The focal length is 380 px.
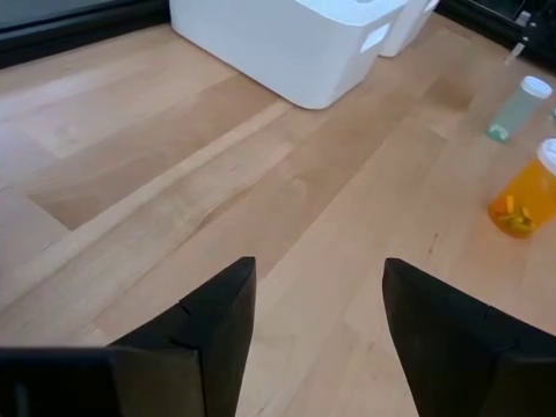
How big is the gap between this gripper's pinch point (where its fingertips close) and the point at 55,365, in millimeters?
82

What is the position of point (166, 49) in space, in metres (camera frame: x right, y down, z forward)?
(-0.098, -0.140, 0.332)

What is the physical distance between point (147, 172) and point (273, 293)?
110 mm

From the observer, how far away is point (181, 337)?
0.06 m

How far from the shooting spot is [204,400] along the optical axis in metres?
0.06

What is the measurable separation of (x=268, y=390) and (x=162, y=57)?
0.28 meters

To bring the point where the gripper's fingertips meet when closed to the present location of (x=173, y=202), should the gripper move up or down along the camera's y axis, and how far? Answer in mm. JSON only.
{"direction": "up", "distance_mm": 24}

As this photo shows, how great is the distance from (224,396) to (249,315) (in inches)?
0.90

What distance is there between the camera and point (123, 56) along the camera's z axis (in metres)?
0.31

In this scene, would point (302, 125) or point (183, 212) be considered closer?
point (183, 212)

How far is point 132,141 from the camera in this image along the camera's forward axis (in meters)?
0.25

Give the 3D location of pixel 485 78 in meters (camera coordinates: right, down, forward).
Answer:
(0.270, -0.169, 0.479)

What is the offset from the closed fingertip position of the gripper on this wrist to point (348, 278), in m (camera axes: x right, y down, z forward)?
(0.029, 0.021, 0.110)

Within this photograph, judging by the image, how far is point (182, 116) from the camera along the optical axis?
0.28 meters

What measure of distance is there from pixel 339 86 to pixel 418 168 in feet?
0.32

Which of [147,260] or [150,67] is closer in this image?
[147,260]

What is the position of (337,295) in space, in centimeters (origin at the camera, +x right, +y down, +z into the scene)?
(3.3, 4.9, 20.9)

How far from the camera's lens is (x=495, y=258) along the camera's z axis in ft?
0.86

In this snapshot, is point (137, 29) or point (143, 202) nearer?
point (143, 202)

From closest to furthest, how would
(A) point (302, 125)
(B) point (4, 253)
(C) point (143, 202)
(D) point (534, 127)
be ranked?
(B) point (4, 253), (C) point (143, 202), (A) point (302, 125), (D) point (534, 127)

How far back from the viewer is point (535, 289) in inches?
9.92

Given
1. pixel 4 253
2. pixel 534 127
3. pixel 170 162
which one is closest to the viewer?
pixel 4 253

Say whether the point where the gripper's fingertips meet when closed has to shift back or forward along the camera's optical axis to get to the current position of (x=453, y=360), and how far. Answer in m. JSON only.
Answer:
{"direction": "back", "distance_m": 0.041}

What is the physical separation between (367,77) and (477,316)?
367 mm

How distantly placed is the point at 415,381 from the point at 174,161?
0.664ft

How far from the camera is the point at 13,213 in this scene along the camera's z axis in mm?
194

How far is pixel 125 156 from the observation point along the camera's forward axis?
0.24m
